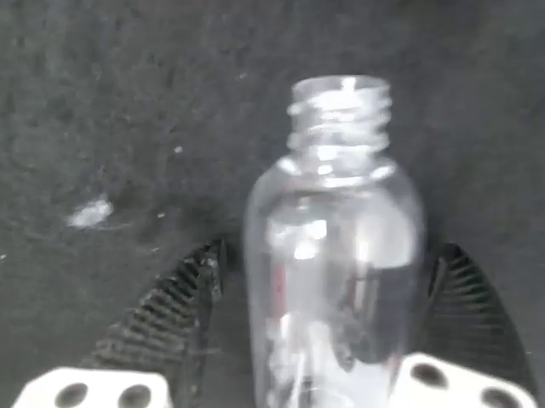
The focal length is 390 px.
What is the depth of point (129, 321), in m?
0.092
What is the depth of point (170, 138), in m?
0.106
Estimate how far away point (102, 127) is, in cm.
10.5
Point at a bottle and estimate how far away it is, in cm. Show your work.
Location: (334, 229)
Edges: (244, 241), (422, 241)
Size in the image = 422 − 244 = 178 px
Real size ≈ 5.3 cm
Distance = focal length × real size ÷ size in the image = 390 × 5.3 ÷ 178 = 11.6 cm
